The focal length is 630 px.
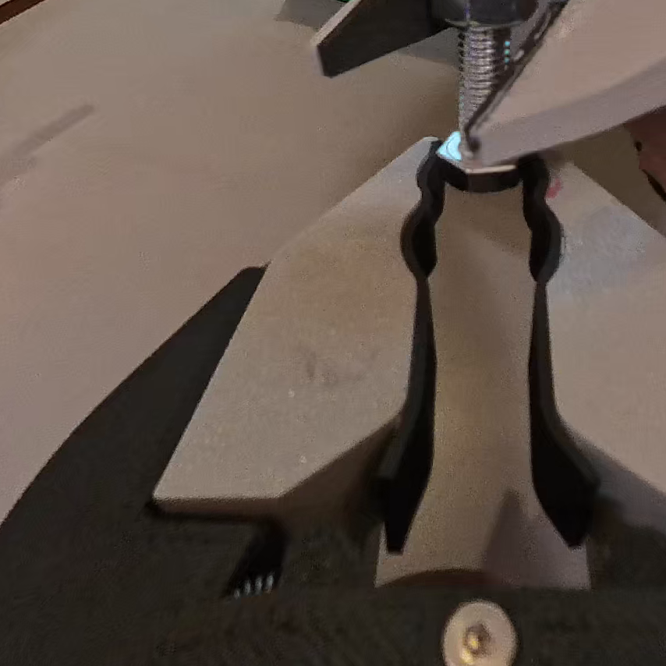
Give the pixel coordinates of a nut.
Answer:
[470, 171]

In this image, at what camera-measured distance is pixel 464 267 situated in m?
0.26

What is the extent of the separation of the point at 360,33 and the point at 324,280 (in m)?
0.05

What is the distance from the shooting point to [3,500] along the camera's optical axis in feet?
0.81

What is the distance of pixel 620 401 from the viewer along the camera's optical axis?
71mm

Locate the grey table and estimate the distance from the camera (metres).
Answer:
[61,226], 0.313 metres

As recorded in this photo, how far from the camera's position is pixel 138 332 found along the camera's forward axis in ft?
0.90

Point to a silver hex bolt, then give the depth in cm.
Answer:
(479, 60), 9.9 cm

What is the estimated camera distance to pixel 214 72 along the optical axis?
0.36 meters

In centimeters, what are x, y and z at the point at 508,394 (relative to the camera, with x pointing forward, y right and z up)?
(22.7, 6.5, -2.1)

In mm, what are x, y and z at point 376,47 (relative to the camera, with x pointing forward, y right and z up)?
(107, 8, 52)

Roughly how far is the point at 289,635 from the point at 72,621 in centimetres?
2.1

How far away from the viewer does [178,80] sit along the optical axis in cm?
36.3

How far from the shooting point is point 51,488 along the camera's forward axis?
78 mm

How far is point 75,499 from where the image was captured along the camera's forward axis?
0.08 meters
